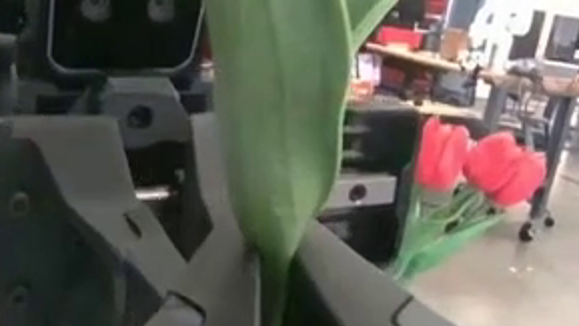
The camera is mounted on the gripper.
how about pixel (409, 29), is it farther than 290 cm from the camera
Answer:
Yes.
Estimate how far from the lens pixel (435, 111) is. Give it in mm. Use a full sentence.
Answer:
The z-distance from the camera to pixel (435, 111) is 3600 mm.
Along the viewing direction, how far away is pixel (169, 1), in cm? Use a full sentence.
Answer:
From the lens, pixel (169, 1) is about 18.1 cm away.
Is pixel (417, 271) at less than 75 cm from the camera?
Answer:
Yes.
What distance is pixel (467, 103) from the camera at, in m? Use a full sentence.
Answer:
Pixel (467, 103) has a depth from the camera of 3.828 m.
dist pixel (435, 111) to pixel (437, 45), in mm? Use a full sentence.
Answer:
Measured point to point, pixel (435, 111) and pixel (437, 45) are 1066 mm apart.
